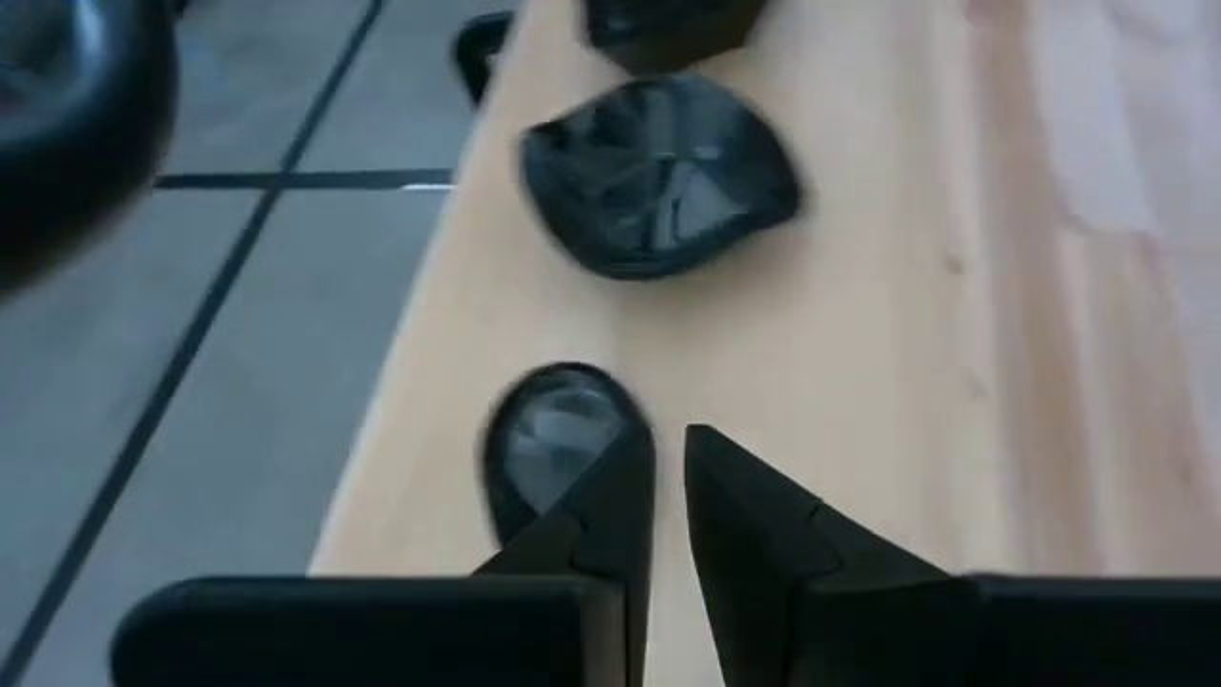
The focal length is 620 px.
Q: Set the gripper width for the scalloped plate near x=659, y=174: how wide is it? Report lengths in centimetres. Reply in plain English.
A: Edge to edge, the scalloped plate near x=659, y=174 spans 8.4 cm.
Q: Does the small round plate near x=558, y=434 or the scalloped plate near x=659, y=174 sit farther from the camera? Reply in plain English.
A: Measured from the camera, the farther of the small round plate near x=558, y=434 and the scalloped plate near x=659, y=174 is the scalloped plate.
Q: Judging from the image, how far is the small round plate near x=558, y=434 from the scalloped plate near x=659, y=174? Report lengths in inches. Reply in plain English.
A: As the crow flies, the small round plate near x=558, y=434 to the scalloped plate near x=659, y=174 is 4.0 in.
